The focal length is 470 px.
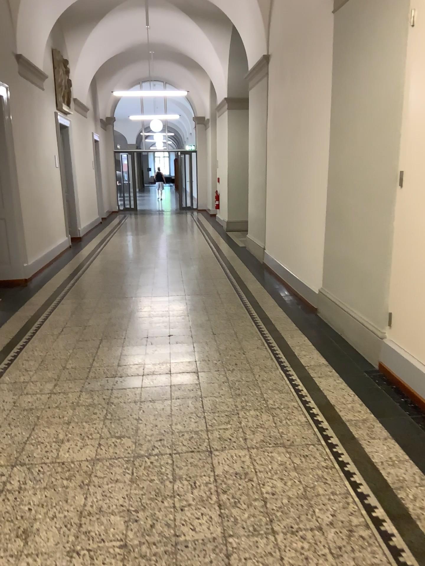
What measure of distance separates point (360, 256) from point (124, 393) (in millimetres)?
2122

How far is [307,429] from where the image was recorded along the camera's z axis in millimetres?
2688

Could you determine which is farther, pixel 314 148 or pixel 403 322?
pixel 314 148

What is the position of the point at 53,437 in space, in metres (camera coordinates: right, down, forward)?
(-0.90, 0.88, 2.63)

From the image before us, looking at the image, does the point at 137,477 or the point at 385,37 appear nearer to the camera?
the point at 137,477

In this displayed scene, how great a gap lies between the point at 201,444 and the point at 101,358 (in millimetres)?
1465

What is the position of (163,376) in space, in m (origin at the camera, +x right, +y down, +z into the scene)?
(-0.36, 0.68, 3.40)

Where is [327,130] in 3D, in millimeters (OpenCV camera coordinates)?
(1074, -1421, 4422)

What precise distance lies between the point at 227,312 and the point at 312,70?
2541 mm

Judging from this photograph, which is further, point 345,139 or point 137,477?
point 345,139

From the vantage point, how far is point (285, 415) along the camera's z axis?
2.84 meters

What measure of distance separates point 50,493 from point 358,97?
3.44 metres

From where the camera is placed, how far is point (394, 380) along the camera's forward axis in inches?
128

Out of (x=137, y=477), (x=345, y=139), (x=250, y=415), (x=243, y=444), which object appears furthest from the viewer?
(x=345, y=139)

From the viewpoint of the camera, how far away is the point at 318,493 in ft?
7.09

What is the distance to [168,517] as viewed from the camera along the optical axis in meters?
2.02

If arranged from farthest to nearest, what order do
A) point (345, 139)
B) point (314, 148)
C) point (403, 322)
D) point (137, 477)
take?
point (314, 148) > point (345, 139) > point (403, 322) > point (137, 477)

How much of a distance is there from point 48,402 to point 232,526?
1579mm

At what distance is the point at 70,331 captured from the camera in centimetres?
436

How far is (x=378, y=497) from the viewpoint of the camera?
212 cm

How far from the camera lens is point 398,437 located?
2.58 m

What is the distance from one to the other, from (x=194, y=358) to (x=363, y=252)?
1.58 meters

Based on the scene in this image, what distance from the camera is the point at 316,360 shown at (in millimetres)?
3645
